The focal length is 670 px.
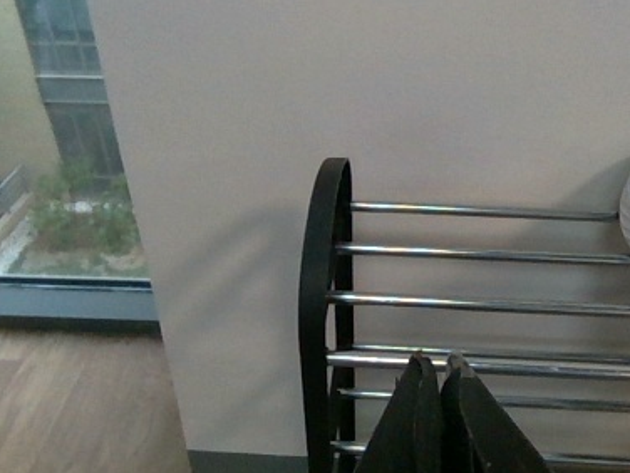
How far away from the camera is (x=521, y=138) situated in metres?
0.512

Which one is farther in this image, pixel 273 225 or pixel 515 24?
pixel 273 225

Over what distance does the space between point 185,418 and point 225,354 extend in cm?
12.4

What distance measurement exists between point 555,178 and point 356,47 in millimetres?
190

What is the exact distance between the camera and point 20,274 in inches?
52.60

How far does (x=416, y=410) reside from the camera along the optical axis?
0.274 feet

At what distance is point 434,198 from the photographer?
553mm

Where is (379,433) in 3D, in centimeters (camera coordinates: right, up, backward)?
(0.8, -2.4, -8.0)

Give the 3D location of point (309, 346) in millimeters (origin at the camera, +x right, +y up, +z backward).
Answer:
(-3, -63, -386)

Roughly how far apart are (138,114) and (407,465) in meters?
0.522

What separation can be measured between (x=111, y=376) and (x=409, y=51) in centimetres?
86.4

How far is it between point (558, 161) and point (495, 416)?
47.5 cm

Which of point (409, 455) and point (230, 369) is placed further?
point (230, 369)

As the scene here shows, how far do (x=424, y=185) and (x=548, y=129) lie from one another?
0.109 m

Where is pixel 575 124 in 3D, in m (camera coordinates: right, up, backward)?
(0.200, 0.086, -0.498)

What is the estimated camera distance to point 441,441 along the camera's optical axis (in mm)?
84

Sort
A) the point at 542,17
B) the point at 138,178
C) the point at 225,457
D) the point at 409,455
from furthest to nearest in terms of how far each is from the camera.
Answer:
the point at 225,457 → the point at 138,178 → the point at 542,17 → the point at 409,455

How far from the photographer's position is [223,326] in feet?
2.203

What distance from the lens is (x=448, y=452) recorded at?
0.083 m

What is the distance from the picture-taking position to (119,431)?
1.046m

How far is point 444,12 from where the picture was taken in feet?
1.541

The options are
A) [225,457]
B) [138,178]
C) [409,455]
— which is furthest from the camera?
[225,457]

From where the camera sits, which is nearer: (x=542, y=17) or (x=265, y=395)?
(x=542, y=17)
